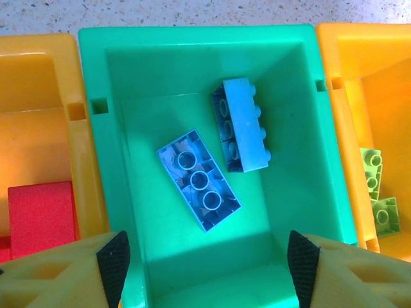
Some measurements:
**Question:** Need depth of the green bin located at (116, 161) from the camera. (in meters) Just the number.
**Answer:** 0.104

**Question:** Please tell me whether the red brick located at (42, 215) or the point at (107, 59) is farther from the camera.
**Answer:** red brick located at (42, 215)

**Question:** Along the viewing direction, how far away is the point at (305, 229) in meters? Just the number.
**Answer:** 0.153

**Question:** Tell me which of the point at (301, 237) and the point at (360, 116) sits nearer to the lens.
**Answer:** point at (301, 237)

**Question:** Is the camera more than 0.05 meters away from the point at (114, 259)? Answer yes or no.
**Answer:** Yes.

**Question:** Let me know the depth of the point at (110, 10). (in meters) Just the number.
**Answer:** 0.185

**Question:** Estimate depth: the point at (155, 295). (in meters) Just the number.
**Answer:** 0.176

